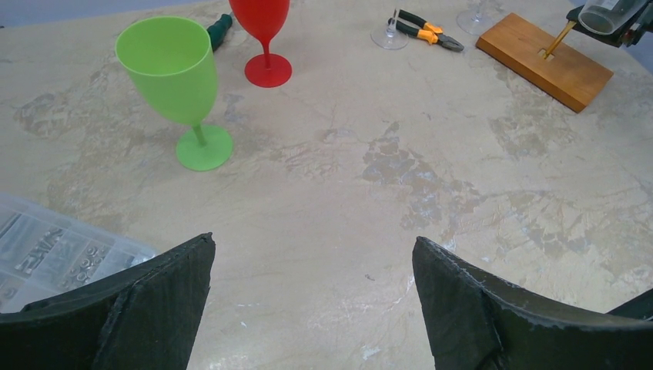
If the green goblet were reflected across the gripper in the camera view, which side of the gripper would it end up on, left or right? right
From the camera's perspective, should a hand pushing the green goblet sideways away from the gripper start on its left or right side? right
